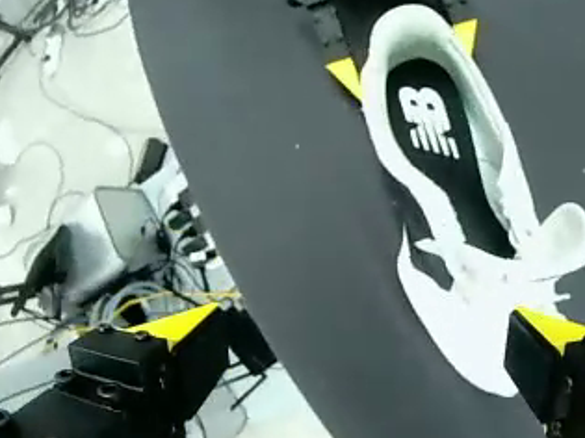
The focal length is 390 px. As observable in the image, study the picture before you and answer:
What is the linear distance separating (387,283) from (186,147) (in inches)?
8.79

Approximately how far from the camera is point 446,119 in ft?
0.85

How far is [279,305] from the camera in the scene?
1.139 ft

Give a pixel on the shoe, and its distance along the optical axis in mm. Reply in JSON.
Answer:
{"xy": [468, 210], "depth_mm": 268}

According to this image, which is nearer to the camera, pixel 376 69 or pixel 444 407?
pixel 376 69

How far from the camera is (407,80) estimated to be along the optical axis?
0.861ft

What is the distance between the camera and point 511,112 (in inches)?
11.03

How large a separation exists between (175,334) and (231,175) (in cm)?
26.6

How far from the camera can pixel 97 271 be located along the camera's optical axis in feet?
3.13

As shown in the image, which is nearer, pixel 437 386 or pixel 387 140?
pixel 387 140

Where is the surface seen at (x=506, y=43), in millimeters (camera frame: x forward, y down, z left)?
(277, -150, -180)

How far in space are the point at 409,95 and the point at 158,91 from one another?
0.26 meters

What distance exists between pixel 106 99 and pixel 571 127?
148.7 centimetres

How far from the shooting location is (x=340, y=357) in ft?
1.09

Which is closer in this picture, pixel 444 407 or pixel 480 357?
pixel 480 357

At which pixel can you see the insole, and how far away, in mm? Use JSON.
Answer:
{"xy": [426, 117], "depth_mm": 263}

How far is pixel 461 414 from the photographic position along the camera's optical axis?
304 millimetres

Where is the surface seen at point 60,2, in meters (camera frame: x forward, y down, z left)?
(1.406, -0.936, 1.150)

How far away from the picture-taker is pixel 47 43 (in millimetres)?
1444
